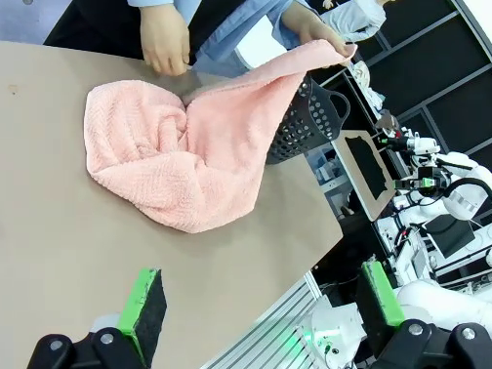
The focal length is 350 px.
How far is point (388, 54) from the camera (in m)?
4.751
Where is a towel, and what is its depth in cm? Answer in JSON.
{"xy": [185, 154], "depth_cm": 56.8}
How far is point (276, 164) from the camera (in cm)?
101.0
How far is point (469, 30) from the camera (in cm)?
408.8
